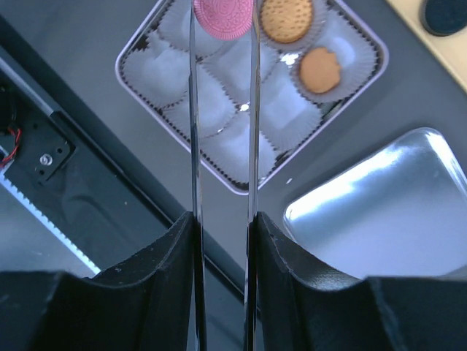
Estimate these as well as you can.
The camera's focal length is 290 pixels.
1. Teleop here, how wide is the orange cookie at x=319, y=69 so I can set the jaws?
4 cm
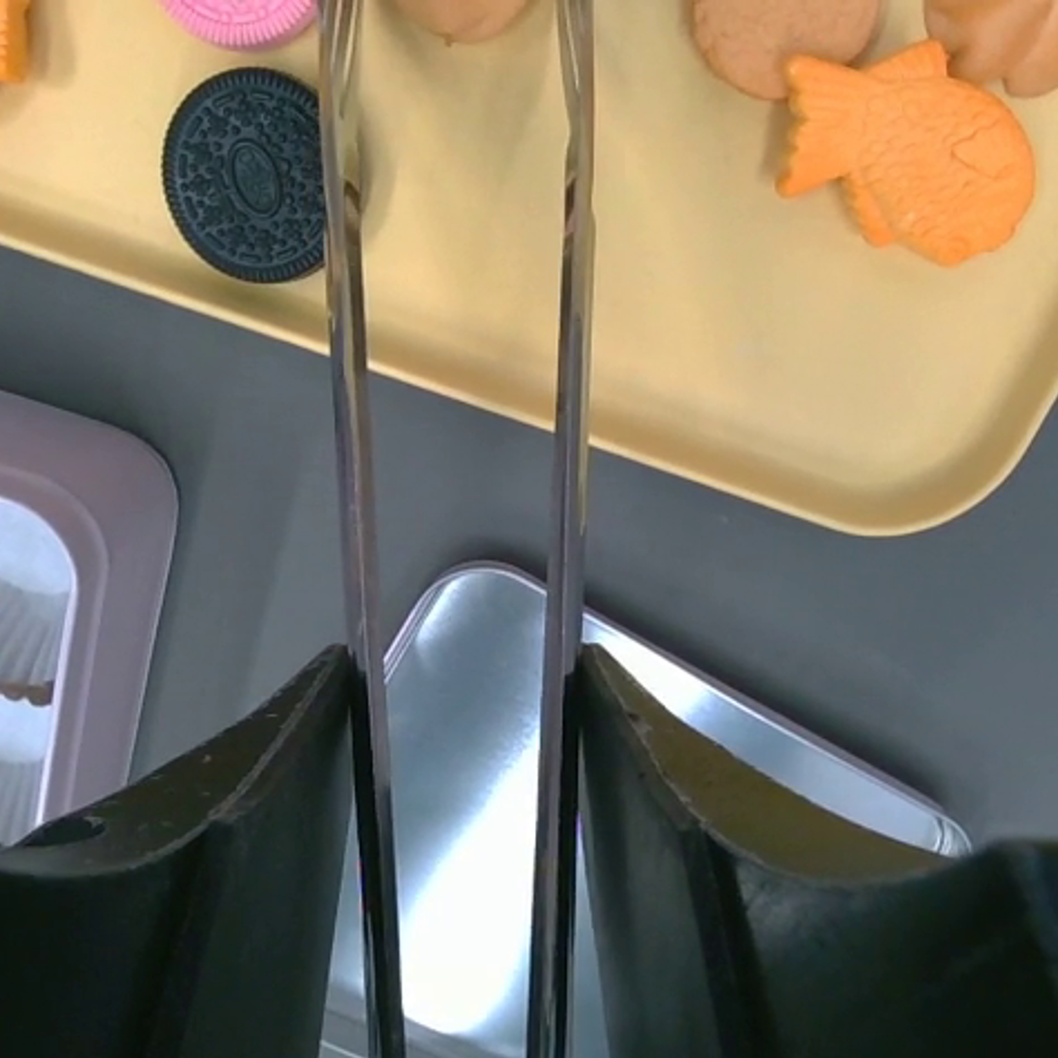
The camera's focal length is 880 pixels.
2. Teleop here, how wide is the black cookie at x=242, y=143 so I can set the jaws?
4 cm
